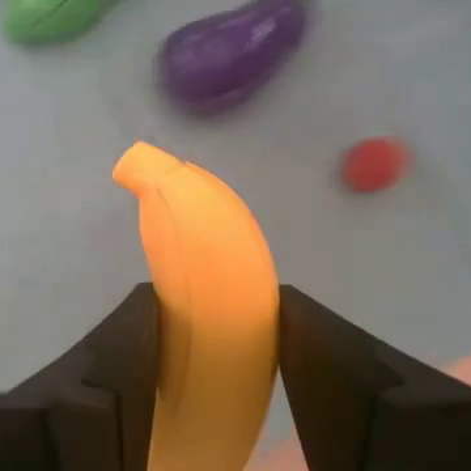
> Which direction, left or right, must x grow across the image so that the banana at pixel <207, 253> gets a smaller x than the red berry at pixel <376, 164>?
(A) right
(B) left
A
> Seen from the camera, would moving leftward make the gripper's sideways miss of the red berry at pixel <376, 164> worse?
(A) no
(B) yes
B
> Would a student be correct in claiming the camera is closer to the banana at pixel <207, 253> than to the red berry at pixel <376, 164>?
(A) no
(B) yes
B
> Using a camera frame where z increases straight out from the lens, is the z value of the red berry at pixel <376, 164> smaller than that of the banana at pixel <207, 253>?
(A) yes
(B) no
B
